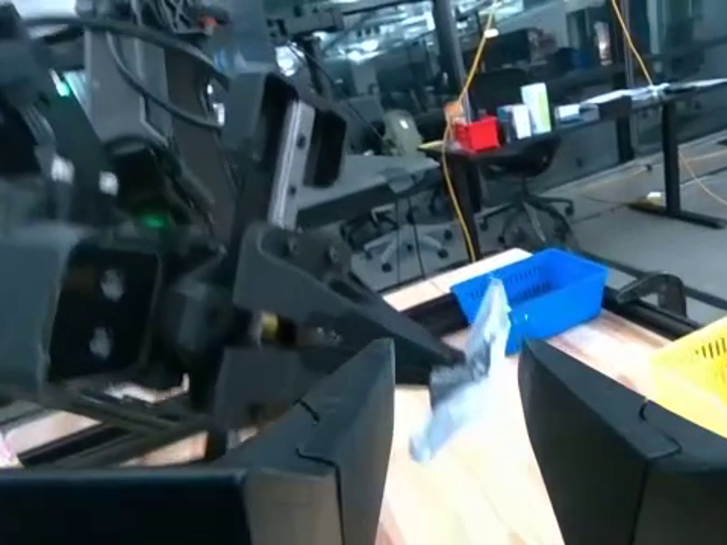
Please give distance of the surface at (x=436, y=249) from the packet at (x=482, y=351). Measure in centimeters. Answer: 300.3
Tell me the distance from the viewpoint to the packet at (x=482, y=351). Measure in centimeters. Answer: 14.3
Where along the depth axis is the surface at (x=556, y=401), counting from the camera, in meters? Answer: 0.080
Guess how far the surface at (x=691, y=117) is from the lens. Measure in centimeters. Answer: 375.5
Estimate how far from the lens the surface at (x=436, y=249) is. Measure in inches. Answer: 122.4
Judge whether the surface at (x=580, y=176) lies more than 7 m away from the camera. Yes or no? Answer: no
